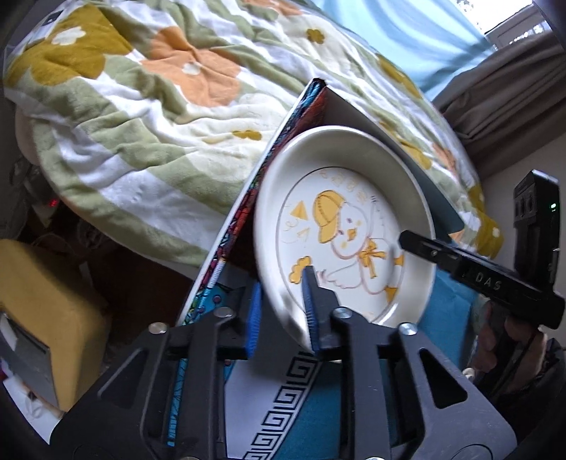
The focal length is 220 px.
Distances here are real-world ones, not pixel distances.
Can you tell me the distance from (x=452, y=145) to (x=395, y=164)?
0.961m

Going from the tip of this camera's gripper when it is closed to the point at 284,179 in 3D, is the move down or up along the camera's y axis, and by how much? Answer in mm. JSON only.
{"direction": "up", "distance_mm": 59}

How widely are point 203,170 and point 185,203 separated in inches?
2.18

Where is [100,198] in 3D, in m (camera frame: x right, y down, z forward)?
(-0.277, -0.029, 0.247)

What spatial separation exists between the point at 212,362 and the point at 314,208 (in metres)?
0.120

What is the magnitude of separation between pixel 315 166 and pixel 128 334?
90.1 centimetres

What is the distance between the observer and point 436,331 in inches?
7.81

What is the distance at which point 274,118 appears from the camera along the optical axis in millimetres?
404

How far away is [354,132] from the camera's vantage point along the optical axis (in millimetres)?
156

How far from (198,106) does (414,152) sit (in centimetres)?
56.8

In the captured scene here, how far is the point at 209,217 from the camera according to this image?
321 millimetres

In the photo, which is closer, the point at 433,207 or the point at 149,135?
the point at 433,207

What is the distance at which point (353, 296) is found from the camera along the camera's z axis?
149 mm

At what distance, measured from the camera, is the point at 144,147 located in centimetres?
27.4

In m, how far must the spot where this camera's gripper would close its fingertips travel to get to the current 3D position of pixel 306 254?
0.022

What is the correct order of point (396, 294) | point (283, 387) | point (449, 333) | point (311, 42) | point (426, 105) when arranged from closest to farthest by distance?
point (283, 387) → point (396, 294) → point (449, 333) → point (311, 42) → point (426, 105)

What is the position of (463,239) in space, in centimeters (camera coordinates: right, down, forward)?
(72.0, 8.4, 64.7)

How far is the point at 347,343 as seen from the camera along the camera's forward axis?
0.204ft

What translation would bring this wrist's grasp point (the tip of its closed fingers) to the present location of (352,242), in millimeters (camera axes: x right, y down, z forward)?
(54, -16, 30)

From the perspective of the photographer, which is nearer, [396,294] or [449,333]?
[396,294]

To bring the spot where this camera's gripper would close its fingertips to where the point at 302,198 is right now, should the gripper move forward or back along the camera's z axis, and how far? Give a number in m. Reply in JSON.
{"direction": "forward", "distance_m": 0.020}

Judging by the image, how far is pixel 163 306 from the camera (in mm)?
691

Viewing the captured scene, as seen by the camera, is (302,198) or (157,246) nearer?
(302,198)

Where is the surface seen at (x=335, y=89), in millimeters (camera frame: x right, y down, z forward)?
(142, -345, 503)

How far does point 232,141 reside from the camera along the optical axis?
346 millimetres

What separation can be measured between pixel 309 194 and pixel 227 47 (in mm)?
509

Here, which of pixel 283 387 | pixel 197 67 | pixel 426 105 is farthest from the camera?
pixel 426 105
